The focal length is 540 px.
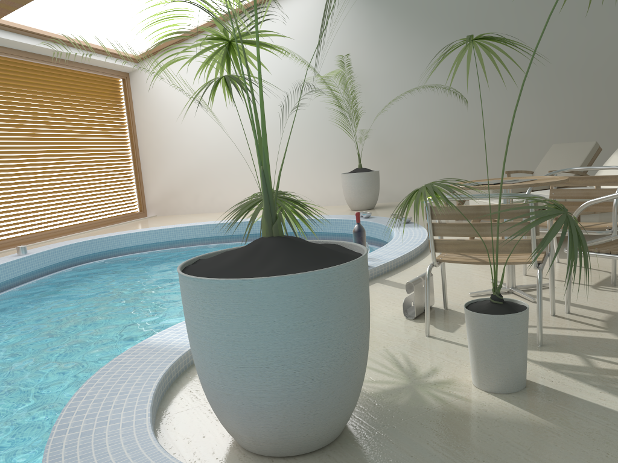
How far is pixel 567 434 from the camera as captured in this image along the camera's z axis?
1765 millimetres

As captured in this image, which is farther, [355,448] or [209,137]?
[209,137]

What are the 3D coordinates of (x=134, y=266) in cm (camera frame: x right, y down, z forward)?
(-231, 46, 710)

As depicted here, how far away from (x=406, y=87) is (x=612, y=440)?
859 centimetres

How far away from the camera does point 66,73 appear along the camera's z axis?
9.67m

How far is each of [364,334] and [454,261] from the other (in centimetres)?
127

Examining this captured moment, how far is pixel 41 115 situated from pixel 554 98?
8676 mm

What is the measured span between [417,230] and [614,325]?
319 centimetres

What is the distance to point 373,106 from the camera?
984 centimetres

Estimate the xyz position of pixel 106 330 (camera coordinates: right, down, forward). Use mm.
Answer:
(-1620, 795, 4283)

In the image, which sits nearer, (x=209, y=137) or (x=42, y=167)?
(x=42, y=167)

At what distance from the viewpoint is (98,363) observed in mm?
3549

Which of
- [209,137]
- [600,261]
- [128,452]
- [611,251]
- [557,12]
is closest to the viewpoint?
[128,452]

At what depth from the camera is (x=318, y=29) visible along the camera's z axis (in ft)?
32.4

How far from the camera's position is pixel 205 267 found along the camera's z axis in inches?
72.5

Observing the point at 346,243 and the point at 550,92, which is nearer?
the point at 346,243

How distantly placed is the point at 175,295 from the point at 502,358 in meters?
3.80

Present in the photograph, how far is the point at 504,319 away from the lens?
6.65ft

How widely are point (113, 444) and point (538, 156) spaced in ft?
29.4

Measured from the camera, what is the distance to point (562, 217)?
1.78 m

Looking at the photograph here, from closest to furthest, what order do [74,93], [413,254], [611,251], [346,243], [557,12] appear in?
[346,243] → [611,251] → [413,254] → [557,12] → [74,93]

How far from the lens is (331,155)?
10193 millimetres

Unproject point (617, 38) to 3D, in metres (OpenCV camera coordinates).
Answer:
(4.96, -3.12, 8.62)
